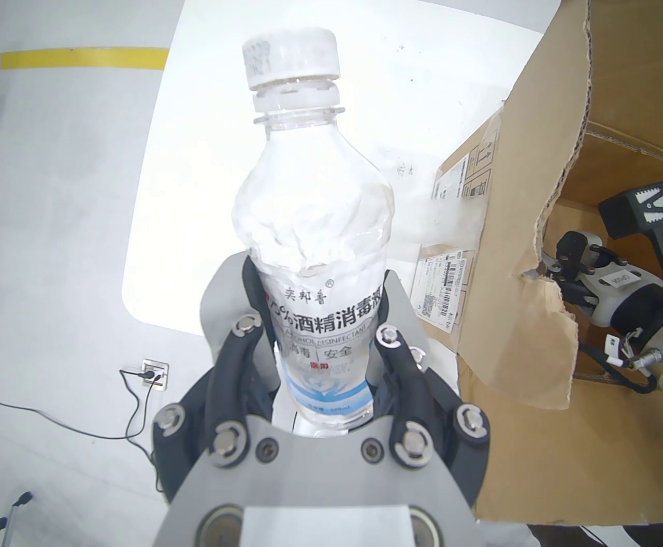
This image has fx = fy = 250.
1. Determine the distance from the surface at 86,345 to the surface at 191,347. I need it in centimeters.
roughly 48.3 centimeters
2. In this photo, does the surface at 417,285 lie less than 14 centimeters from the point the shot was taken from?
Nope
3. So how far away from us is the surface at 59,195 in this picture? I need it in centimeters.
The surface at 59,195 sits about 99.0 centimeters away.
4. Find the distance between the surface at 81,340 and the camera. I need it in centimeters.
The depth is 101.1 centimeters.
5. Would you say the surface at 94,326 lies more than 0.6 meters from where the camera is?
Yep
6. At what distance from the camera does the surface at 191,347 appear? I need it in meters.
Its depth is about 1.005 meters.
